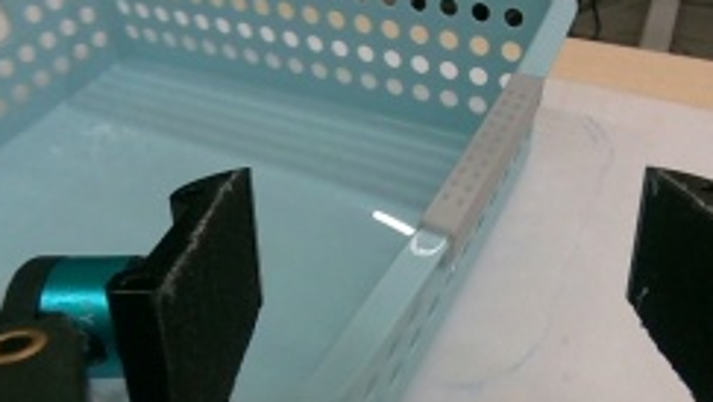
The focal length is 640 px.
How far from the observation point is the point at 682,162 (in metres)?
0.294

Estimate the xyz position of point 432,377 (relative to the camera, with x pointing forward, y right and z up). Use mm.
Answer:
(228, 28, -64)

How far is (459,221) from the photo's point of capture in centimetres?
17.1

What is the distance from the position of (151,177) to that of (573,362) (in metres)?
0.220

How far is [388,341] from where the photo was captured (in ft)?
0.491

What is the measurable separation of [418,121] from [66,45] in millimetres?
210

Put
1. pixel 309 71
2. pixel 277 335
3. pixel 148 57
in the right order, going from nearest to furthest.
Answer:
pixel 277 335 → pixel 309 71 → pixel 148 57

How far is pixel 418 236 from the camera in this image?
16.6 cm

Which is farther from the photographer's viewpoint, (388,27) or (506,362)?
(388,27)

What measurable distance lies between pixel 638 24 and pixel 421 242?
5.609ft

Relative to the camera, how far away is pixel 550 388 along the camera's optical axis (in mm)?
218

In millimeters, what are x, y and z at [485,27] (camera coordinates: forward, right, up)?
(283, 57, 76)

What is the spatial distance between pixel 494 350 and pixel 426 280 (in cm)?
8.9

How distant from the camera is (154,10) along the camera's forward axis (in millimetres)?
380

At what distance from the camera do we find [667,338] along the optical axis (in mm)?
94

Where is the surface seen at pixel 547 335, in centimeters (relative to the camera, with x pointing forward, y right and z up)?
(23.4, 7.2, -5.1)

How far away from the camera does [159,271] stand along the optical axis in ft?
0.255

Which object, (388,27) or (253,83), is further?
(253,83)

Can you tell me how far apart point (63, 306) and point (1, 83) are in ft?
1.055

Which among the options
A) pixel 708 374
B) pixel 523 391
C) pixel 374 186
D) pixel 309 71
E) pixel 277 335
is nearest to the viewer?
pixel 708 374

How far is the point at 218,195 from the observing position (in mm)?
95

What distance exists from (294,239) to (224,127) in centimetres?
9.9

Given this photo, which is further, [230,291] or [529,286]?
[529,286]
